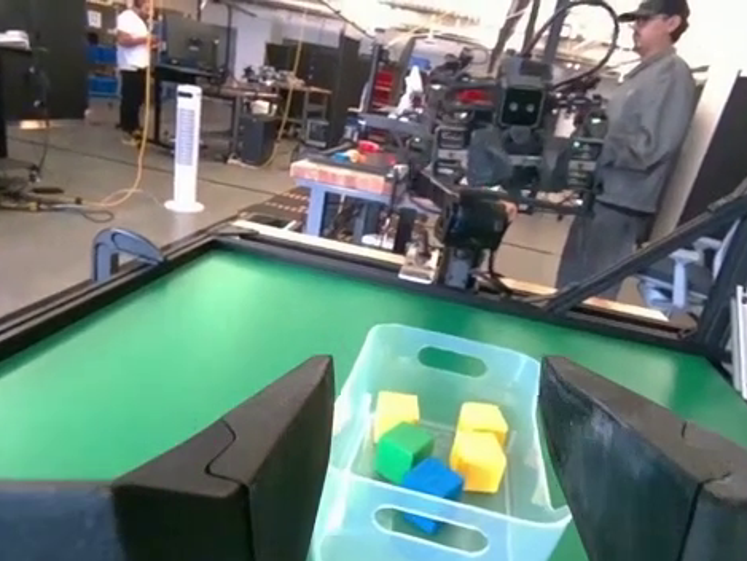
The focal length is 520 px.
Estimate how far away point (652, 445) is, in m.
0.068
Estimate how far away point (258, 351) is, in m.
0.512
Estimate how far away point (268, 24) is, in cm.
452.3
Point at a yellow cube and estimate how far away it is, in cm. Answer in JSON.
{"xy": [397, 408], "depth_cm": 39.9}
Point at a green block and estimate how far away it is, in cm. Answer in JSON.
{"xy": [408, 440], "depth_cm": 36.0}
